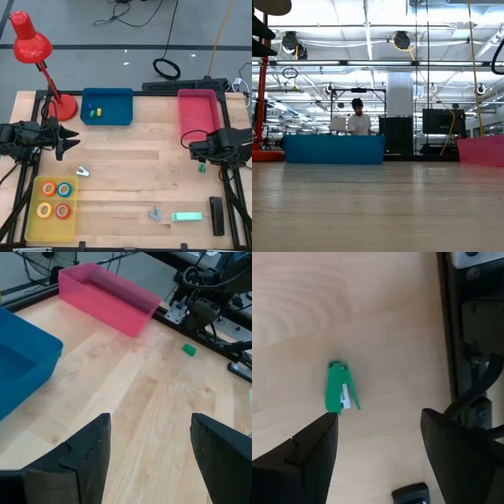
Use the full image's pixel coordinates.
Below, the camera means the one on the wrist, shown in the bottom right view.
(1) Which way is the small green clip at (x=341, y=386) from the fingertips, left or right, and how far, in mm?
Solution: Left 22mm.
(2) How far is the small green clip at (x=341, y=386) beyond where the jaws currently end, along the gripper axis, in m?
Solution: 0.053m.
